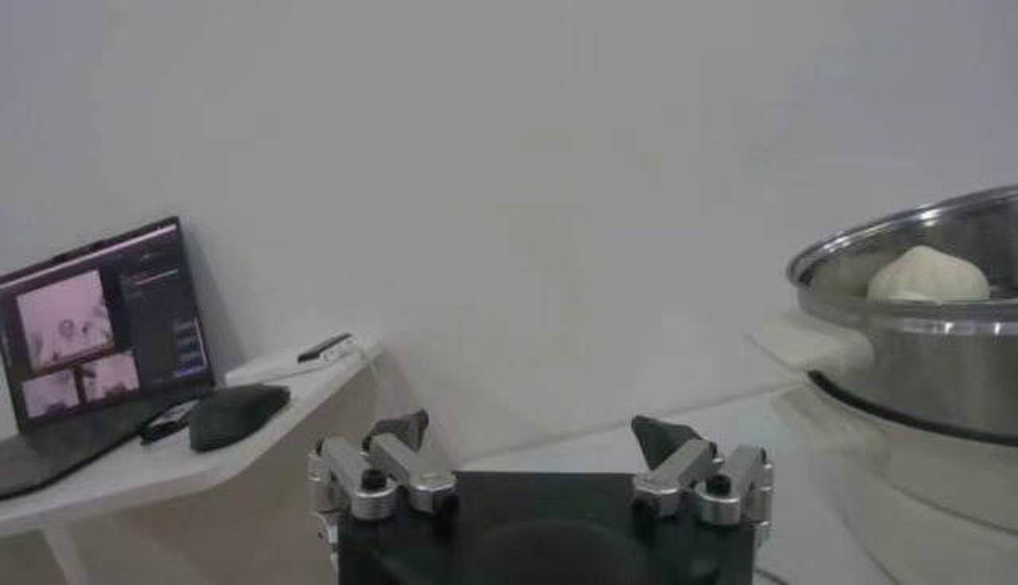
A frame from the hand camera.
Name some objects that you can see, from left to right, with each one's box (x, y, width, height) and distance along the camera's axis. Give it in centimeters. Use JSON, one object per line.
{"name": "black laptop", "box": [0, 218, 213, 281], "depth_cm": 76.5}
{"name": "silver steamer pot", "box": [757, 186, 261, 259], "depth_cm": 26.7}
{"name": "white steamed bun", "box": [867, 245, 122, 57], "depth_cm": 39.6}

